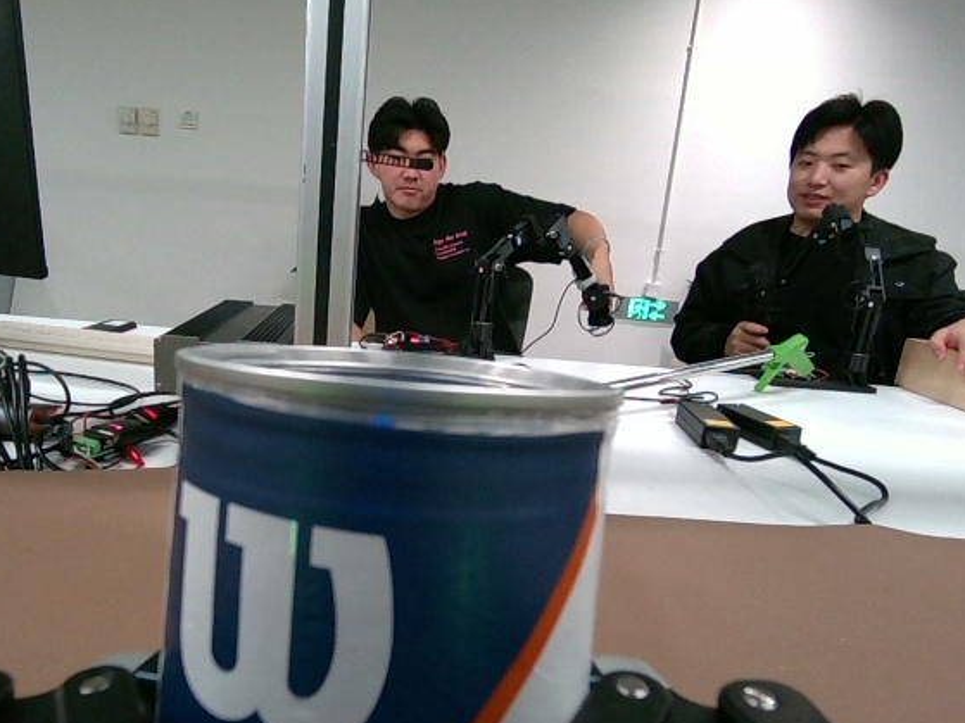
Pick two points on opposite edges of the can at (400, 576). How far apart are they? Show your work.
Actual span ≈ 6.4 cm
Edges: (171, 562), (594, 588)
Span in the image = √((594 − 171)² + (588 − 562)²) = 424 px
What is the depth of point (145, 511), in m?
0.503
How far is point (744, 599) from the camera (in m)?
0.461
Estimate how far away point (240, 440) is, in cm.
8.9
